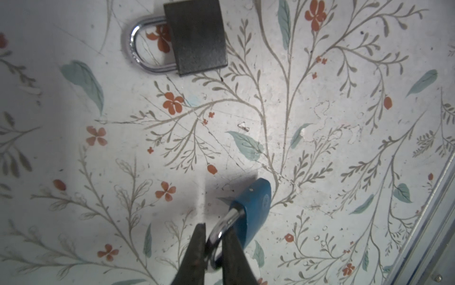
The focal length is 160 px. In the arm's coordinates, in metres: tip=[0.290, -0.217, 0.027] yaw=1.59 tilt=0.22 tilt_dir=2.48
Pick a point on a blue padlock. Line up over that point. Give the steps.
Blue padlock: at (253, 209)
Spot straight below the gripper: (207, 200)
Gap right in the picture ≈ 0.026 m
Gap up in the picture ≈ 0.008 m, after correcting for the viewing angle (in raw pixels, the point is below the landing spot)
Picture right, in the arm's axes = (cos(yaw), sin(yaw)) = (cos(1.59), sin(1.59)) = (-0.019, 1.000)
Picture up, in the arm's axes = (-sin(yaw), cos(yaw)) = (-1.000, -0.019)
Move = gap right × picture right + gap up × picture up = 0.026 × (-0.019, 1.000) + 0.008 × (-1.000, -0.019) = (-0.008, 0.026) m
New position = tip + move = (0.290, -0.217) + (-0.008, 0.026) = (0.282, -0.191) m
Length of the move = √((-0.008)² + 0.026²) = 0.027 m
Lined up to begin with (within 0.02 m)? 0.027 ≥ 0.02, so no
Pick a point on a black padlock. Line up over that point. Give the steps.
Black padlock: at (197, 37)
Spot straight below the gripper: (207, 200)
Gap right in the picture ≈ -0.005 m
Gap up in the picture ≈ 0.100 m
Picture right, in the arm's axes = (cos(yaw), sin(yaw)) = (cos(1.59), sin(1.59)) = (-0.019, 1.000)
Picture up, in the arm's axes = (-sin(yaw), cos(yaw)) = (-1.000, -0.019)
Move = gap right × picture right + gap up × picture up = -0.005 × (-0.019, 1.000) + 0.100 × (-1.000, -0.019) = (-0.100, -0.007) m
New position = tip + move = (0.290, -0.217) + (-0.100, -0.007) = (0.190, -0.224) m
Length of the move = √((-0.100)² + (-0.007)²) = 0.100 m
Lined up to begin with (within 0.02 m)? 0.100 ≥ 0.02, so no
